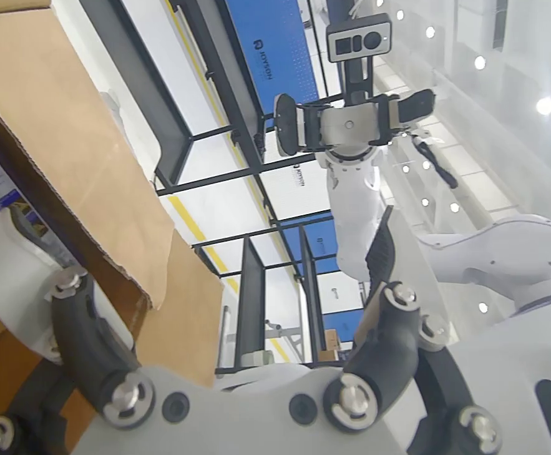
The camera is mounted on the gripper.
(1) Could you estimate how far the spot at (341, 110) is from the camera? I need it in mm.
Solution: Close to 302 millimetres.
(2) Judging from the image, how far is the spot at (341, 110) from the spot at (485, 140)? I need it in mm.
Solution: My estimate is 5865 millimetres.
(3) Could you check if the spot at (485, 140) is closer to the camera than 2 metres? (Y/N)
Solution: N
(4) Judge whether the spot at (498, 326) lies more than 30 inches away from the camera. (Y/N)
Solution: N
